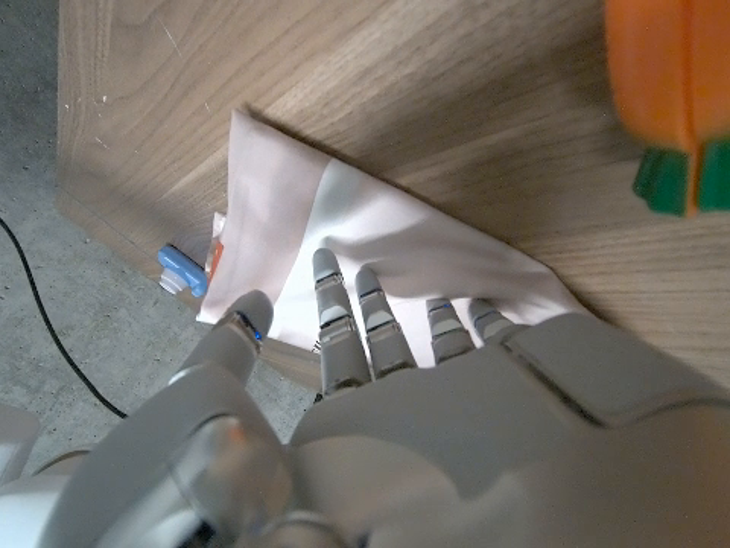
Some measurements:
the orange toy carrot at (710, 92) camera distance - 7cm
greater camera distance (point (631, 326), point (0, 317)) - point (0, 317)
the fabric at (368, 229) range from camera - 20cm
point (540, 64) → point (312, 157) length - 11cm
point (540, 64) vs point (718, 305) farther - point (718, 305)
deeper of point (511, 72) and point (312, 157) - point (312, 157)
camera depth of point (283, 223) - 22cm
